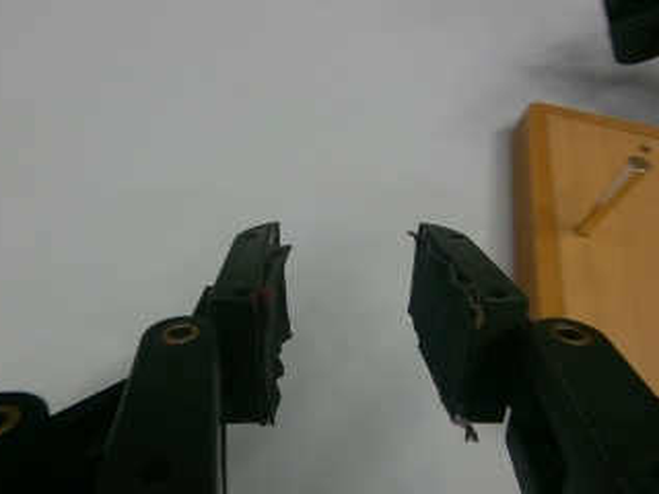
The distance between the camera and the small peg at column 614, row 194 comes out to 171 millimeters.
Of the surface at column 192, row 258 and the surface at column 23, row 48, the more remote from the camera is the surface at column 23, row 48.
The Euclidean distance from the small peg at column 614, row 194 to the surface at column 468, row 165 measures 78 millimeters.
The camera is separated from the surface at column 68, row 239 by 183 millimeters.
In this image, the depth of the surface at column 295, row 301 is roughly 181 millimeters.
